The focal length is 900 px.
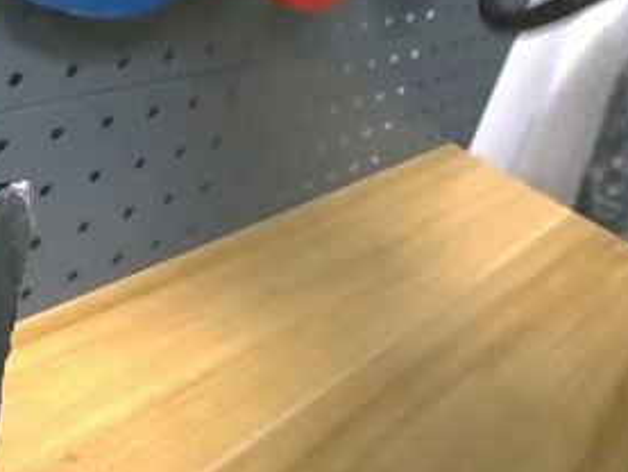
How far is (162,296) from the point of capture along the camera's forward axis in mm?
408

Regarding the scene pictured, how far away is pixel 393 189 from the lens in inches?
22.09

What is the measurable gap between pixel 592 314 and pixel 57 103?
13.00 inches

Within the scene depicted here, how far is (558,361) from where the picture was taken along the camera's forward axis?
46.5 centimetres

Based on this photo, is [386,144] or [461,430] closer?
[461,430]

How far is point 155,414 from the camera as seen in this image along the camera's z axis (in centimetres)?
35.4

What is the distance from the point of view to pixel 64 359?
1.181 ft

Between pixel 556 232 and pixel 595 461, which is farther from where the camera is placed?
pixel 556 232

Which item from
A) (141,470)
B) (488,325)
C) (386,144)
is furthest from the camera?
(386,144)

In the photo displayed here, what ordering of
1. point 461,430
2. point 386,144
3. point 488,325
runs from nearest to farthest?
point 461,430 → point 488,325 → point 386,144

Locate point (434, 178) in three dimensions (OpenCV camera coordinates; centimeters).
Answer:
(7.8, -3.9, 59.2)

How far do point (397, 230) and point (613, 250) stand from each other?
15.6 cm

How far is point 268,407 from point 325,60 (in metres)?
0.171

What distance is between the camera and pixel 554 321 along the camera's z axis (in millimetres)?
493

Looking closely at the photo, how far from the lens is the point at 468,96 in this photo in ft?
2.048

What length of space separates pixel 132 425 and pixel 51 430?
3.1cm

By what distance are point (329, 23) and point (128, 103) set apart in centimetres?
12.5

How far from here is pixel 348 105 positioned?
48.9 centimetres

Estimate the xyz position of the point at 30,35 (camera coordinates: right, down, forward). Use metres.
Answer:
(-0.090, -0.064, 0.275)

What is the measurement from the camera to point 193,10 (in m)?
0.334

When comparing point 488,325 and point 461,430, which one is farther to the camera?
point 488,325

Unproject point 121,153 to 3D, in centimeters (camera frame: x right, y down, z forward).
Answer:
(-7.8, -3.4, 35.6)

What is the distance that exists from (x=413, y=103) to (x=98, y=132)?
0.269m
